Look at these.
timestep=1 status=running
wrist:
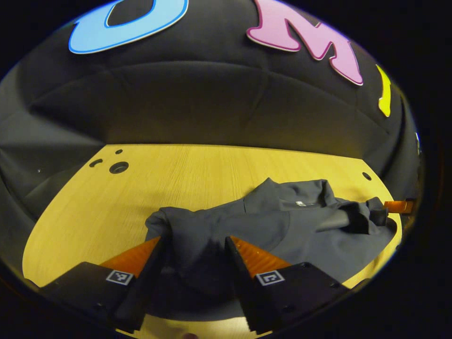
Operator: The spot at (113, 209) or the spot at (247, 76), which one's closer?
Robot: The spot at (113, 209)
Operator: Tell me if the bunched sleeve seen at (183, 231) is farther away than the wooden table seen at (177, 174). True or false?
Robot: False
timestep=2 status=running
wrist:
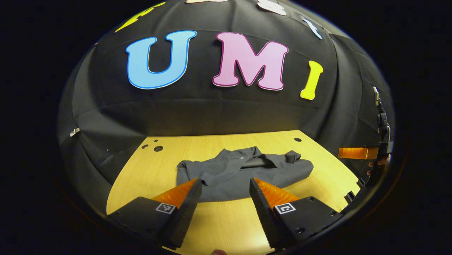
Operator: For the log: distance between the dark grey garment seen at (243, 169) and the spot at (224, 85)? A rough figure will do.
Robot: 0.40 m
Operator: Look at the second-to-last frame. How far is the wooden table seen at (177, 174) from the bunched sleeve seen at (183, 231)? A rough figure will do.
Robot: 0.17 m
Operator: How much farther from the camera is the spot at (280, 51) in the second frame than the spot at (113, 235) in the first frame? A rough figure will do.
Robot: 0.20 m
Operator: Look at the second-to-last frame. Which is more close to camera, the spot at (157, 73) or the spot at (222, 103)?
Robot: The spot at (157, 73)
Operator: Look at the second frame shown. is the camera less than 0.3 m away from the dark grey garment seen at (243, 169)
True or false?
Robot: False
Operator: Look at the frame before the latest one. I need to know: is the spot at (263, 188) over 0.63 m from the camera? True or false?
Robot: False
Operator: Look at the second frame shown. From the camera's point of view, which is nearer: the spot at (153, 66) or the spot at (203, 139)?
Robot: The spot at (153, 66)
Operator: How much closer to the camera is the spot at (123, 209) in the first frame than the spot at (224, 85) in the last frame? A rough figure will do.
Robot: 0.23 m
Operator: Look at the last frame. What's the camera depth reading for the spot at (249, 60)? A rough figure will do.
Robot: 0.38 m
